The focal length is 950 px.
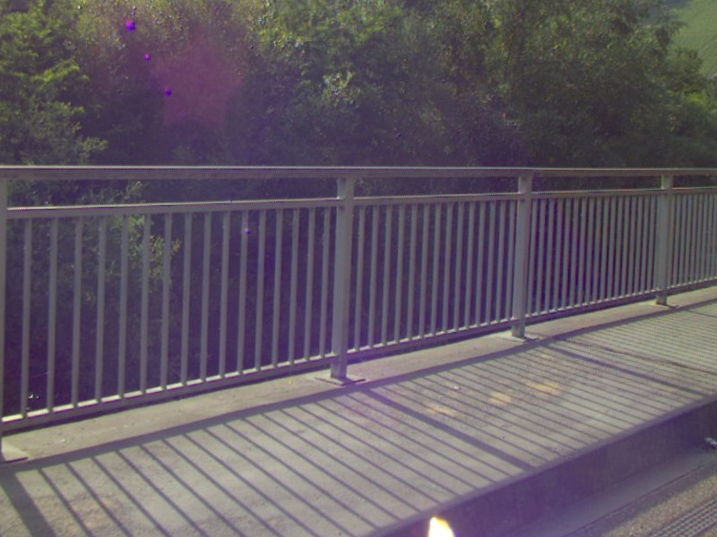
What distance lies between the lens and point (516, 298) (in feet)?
23.3

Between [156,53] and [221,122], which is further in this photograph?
[221,122]

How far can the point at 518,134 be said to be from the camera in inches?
1491

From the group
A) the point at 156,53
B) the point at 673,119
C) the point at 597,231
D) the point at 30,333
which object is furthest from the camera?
the point at 673,119

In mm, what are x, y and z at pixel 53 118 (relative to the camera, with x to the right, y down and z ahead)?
(-8094, -3790, 24175)

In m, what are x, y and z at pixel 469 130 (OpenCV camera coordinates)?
(4.36, -5.35, 38.80)

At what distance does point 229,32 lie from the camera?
3165cm

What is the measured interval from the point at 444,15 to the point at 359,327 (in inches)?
719

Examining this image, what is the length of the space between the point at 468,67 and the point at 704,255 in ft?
117

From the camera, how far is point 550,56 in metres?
42.0

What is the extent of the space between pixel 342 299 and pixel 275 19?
45.8 ft

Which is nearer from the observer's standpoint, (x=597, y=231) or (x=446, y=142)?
(x=597, y=231)

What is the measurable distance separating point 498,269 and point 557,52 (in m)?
36.5

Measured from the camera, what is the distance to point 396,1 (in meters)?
42.1

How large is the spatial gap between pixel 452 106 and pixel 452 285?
32.1m

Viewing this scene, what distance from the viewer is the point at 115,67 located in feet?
83.5

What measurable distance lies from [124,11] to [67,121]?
20.9 ft

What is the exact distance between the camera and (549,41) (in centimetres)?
4368

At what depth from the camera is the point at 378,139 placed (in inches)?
1628

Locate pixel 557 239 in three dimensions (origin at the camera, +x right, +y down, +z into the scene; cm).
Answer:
(145, -22, 745)

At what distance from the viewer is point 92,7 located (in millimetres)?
25872

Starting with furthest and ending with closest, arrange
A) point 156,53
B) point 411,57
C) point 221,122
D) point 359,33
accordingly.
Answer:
point 411,57 → point 359,33 → point 221,122 → point 156,53
